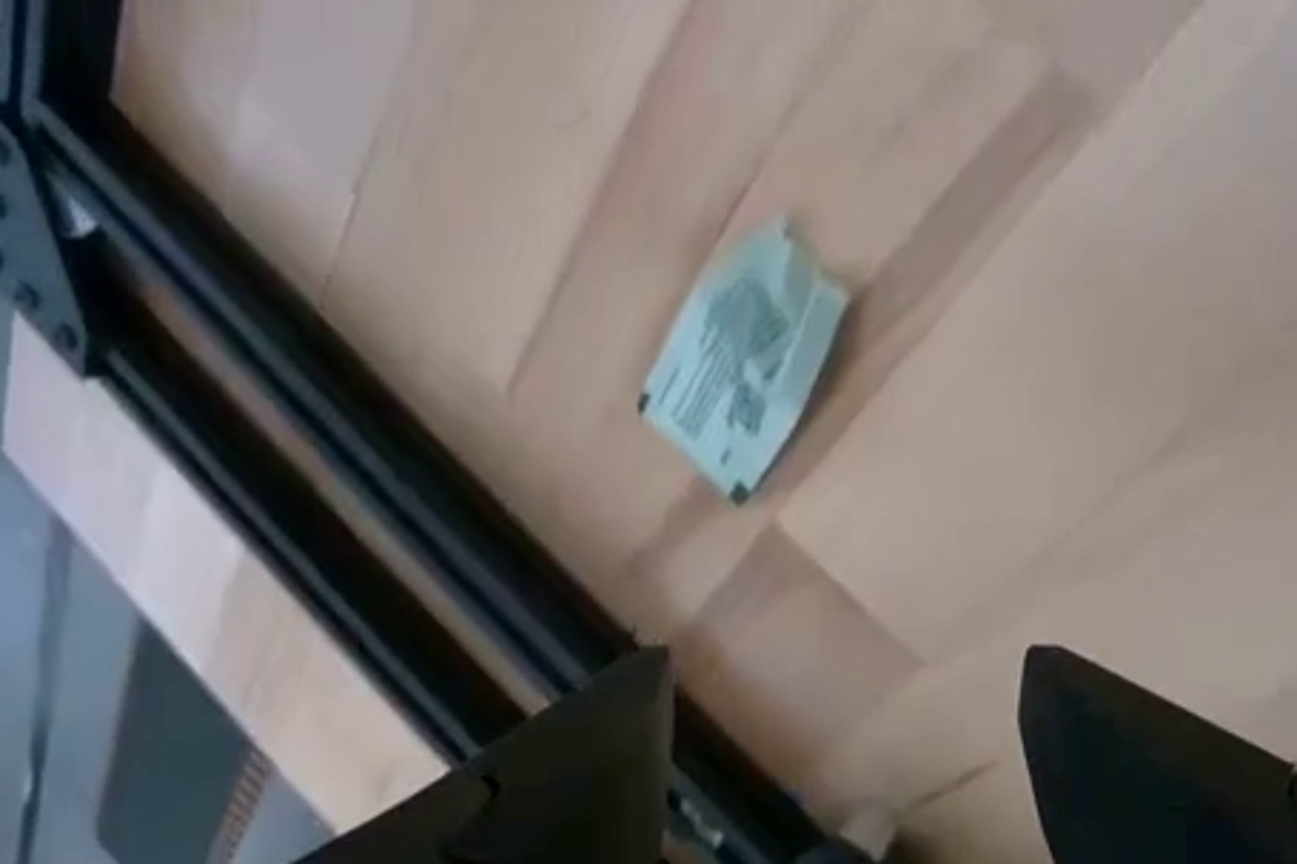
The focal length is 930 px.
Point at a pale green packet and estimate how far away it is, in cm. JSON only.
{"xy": [739, 366], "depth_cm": 19.2}
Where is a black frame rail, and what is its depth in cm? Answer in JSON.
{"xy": [163, 240], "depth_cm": 25.2}
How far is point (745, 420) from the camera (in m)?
0.20
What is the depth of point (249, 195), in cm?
25.7
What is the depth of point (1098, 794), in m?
0.08
